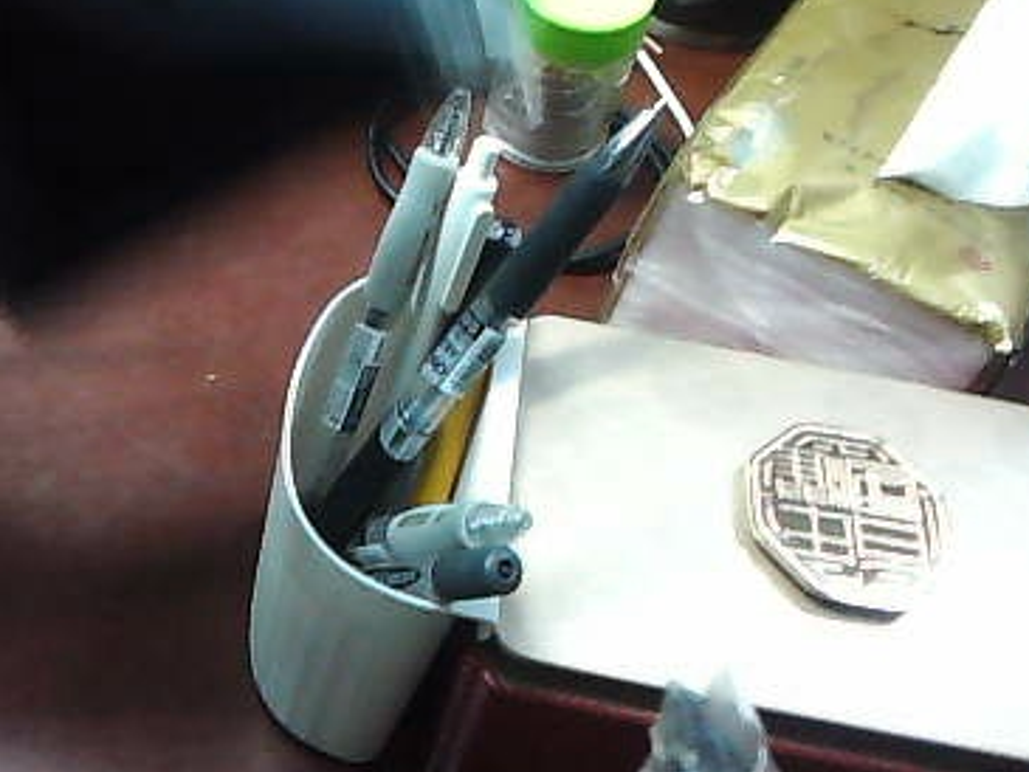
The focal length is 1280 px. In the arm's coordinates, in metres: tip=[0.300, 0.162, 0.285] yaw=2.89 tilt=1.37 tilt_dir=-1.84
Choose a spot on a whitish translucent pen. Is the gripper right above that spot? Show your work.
Whitish translucent pen: at (396, 271)
Spot straight below the gripper: below the image
Error right in the image ≈ 0.021 m
Error up in the image ≈ 0.163 m
Image right, in the arm's axes = (cos(yaw), sin(yaw)) = (cos(2.89), sin(2.89)) = (-0.969, 0.249)
Image up, in the arm's axes = (-sin(yaw), cos(yaw)) = (-0.249, -0.969)
Move = error right × image right + error up × image up = 0.021 × (-0.969, 0.249) + 0.163 × (-0.249, -0.969) = (-0.061, -0.153) m
New position = tip + move = (0.300, 0.162) + (-0.061, -0.153) = (0.239, 0.009) m
Distance to move = √((-0.061)² + (-0.153)²) = 0.165 m
Lined up (within 0.02 m)? 0.165 ≥ 0.02, so no
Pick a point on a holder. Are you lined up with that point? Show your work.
Holder: at (325, 604)
Spot straight below the gripper: below the image
Error right in the image ≈ 0.009 m
Error up in the image ≈ 0.101 m
Image right, in the arm's axes = (cos(yaw), sin(yaw)) = (cos(2.89), sin(2.89)) = (-0.969, 0.249)
Image up, in the arm's axes = (-sin(yaw), cos(yaw)) = (-0.249, -0.969)
Move = error right × image right + error up × image up = 0.009 × (-0.969, 0.249) + 0.101 × (-0.249, -0.969) = (-0.034, -0.096) m
New position = tip + move = (0.300, 0.162) + (-0.034, -0.096) = (0.266, 0.066) m
Distance to move = √((-0.034)² + (-0.096)²) = 0.102 m
Lined up (within 0.02 m)? 0.102 ≥ 0.02, so no
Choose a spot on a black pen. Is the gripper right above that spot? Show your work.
Black pen: at (542, 260)
Spot straight below the gripper: below the image
Error right in the image ≈ 0.053 m
Error up in the image ≈ 0.156 m
Image right, in the arm's axes = (cos(yaw), sin(yaw)) = (cos(2.89), sin(2.89)) = (-0.969, 0.249)
Image up, in the arm's axes = (-sin(yaw), cos(yaw)) = (-0.249, -0.969)
Move = error right × image right + error up × image up = 0.053 × (-0.969, 0.249) + 0.156 × (-0.249, -0.969) = (-0.090, -0.138) m
New position = tip + move = (0.300, 0.162) + (-0.090, -0.138) = (0.210, 0.024) m
Distance to move = √((-0.090)² + (-0.138)²) = 0.165 m
Lined up (within 0.02 m)? 0.165 ≥ 0.02, so no
